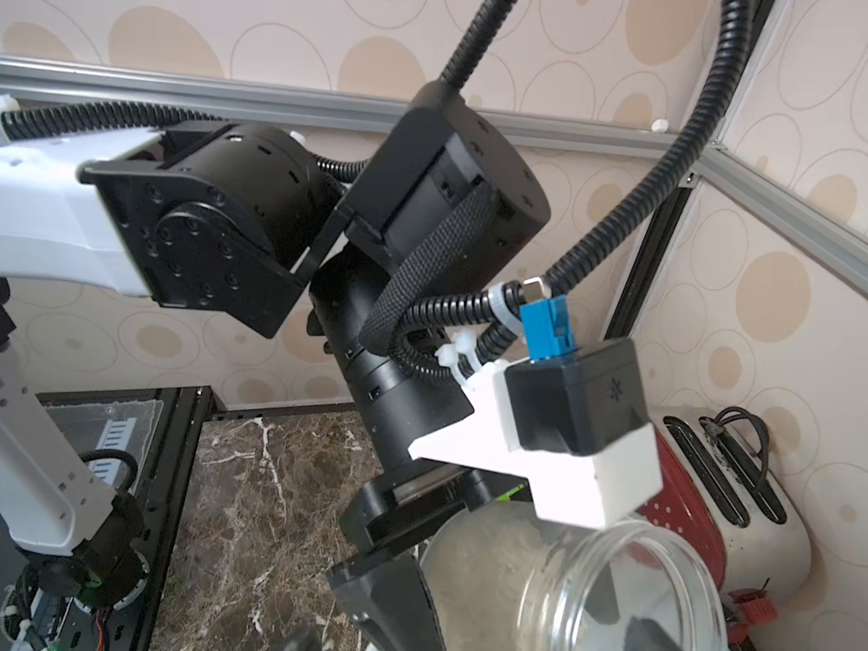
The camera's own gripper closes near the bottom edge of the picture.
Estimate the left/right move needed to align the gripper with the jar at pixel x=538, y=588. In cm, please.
1.9 cm right

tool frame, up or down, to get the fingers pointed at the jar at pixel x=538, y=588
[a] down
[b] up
[a]

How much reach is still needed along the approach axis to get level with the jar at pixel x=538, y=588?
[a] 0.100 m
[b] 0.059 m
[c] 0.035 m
[c]

